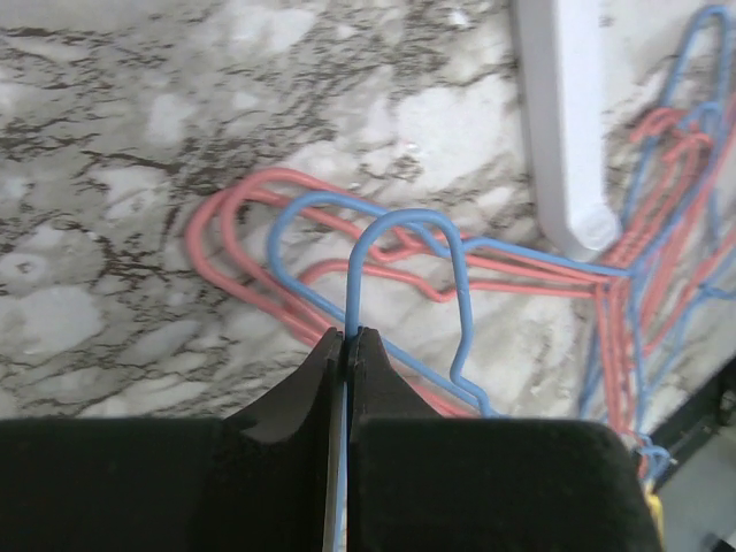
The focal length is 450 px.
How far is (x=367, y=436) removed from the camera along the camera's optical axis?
0.032m

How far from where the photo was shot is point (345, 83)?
15.5 cm

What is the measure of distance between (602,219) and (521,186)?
4.4 cm

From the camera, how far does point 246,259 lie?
15.6 cm

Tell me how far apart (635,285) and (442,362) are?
0.155 m

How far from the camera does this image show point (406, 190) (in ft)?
0.603

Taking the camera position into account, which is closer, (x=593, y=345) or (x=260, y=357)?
(x=260, y=357)

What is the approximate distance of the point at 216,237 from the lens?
151 mm

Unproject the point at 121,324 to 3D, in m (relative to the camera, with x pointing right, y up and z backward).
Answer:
(-0.081, -0.014, -0.145)

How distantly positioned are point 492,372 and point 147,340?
0.184 metres

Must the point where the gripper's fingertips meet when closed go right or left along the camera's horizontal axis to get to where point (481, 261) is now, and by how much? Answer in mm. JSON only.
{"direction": "right", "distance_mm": 59}

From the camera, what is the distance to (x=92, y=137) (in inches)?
4.86

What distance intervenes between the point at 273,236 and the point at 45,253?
66 millimetres

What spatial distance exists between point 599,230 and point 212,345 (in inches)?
7.32

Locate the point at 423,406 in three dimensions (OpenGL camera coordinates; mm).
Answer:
(10, -23, -84)

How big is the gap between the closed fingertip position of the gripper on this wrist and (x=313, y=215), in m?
0.048

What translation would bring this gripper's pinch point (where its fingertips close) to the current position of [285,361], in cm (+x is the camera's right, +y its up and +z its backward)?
(-2.8, -1.4, -3.4)

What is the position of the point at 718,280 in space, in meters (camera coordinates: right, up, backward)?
(0.299, 0.002, -0.385)

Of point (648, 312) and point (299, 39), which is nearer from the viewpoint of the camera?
point (299, 39)

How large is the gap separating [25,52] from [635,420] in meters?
0.445

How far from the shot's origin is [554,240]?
0.747 feet

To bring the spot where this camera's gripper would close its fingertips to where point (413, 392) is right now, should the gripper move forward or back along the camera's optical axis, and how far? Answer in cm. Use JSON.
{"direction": "back", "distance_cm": 5.9}

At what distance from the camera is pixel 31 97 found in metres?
0.114

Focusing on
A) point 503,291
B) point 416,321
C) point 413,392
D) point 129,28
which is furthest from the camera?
point 503,291

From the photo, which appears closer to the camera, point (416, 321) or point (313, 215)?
point (313, 215)

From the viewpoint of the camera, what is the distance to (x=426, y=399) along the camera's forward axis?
232 millimetres

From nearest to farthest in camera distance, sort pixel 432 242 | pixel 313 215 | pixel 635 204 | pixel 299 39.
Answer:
pixel 299 39 < pixel 313 215 < pixel 432 242 < pixel 635 204
